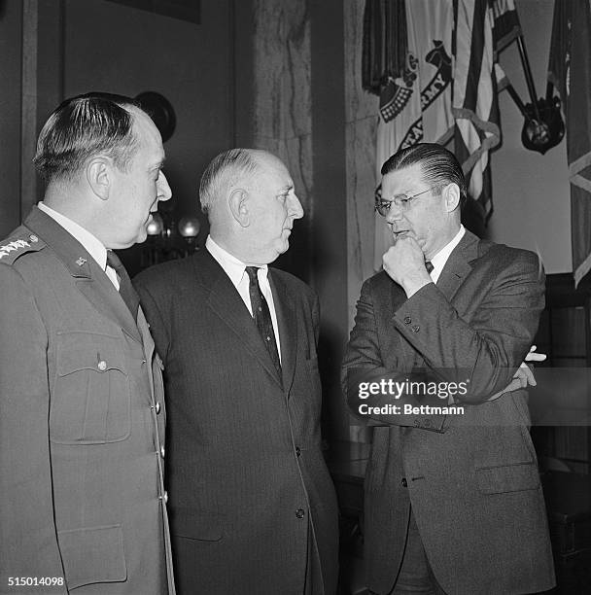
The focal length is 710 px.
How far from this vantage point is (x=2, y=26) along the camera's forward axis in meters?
4.75

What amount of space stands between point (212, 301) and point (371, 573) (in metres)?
0.85

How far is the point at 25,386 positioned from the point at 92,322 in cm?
19

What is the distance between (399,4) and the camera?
507cm

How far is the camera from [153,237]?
5.19 metres

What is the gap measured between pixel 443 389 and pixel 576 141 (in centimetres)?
282

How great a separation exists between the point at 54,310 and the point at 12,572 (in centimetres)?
46

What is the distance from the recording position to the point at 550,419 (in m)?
4.71

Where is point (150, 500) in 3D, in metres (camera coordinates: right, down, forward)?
(-0.29, 0.41, 1.43)

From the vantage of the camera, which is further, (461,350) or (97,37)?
(97,37)

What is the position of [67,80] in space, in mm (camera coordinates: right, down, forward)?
(-1612, -1537, 5027)

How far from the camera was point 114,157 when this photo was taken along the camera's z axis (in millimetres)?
1511

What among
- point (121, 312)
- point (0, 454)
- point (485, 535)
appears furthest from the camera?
point (485, 535)

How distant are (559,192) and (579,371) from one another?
1.18 metres

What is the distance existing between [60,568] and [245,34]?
215 inches

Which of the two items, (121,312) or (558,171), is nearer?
(121,312)

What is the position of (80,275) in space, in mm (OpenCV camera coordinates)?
(-429, -44, 1415)

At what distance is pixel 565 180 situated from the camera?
172 inches

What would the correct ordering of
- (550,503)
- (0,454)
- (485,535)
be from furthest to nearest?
(550,503) > (485,535) > (0,454)

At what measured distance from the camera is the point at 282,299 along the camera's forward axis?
215cm

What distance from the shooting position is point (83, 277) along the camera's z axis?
142cm

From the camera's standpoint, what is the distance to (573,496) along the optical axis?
332 cm

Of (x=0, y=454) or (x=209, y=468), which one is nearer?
(x=0, y=454)
